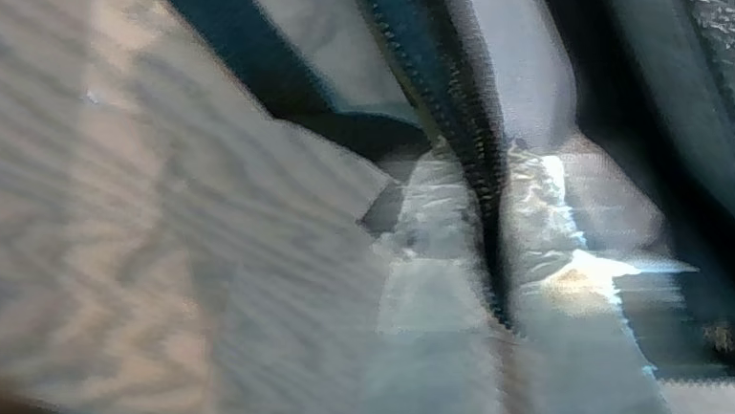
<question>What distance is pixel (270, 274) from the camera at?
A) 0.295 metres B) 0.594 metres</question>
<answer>A) 0.295 metres</answer>
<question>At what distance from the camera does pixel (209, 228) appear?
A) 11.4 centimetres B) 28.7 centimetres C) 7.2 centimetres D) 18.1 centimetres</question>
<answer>B) 28.7 centimetres</answer>
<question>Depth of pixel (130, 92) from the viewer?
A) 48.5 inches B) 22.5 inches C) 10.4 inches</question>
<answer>C) 10.4 inches</answer>
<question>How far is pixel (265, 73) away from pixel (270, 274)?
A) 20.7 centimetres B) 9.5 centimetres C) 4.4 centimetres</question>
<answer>B) 9.5 centimetres</answer>
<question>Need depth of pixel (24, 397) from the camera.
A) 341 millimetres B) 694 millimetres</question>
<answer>A) 341 millimetres</answer>
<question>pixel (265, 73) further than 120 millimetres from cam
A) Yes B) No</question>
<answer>A) Yes</answer>
